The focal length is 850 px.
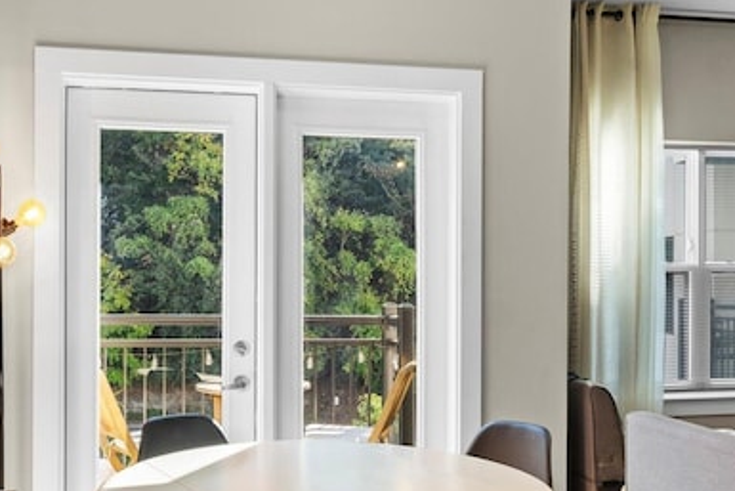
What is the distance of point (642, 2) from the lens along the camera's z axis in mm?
4663

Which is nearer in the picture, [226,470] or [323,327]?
[226,470]

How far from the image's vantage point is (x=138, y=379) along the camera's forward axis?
3265mm

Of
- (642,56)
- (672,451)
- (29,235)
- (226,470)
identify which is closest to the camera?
(226,470)

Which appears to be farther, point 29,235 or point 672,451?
point 29,235

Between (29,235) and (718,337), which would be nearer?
(29,235)

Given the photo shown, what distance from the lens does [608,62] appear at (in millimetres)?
4577

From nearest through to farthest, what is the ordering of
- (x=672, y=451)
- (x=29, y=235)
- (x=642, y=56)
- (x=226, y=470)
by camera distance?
(x=226, y=470) → (x=672, y=451) → (x=29, y=235) → (x=642, y=56)

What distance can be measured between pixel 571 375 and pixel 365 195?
1415mm

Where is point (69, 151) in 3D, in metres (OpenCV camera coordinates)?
(-1.15, -0.36, 3.23)

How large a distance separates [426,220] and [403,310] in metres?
0.39

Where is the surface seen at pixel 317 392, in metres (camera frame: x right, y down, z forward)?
(-0.20, 0.61, 3.45)

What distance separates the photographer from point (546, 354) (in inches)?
140

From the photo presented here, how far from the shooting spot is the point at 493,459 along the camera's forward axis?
2611 mm

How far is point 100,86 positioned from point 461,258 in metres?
1.58

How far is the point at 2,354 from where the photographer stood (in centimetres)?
288

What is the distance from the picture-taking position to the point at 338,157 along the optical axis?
3539 millimetres

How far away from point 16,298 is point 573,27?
10.1 ft

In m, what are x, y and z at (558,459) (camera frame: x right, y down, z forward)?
(0.80, 0.89, 3.54)

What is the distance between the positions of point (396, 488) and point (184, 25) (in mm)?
2135

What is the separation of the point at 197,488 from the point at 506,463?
113 cm

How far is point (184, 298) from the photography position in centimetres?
331

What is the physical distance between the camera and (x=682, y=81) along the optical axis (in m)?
4.86
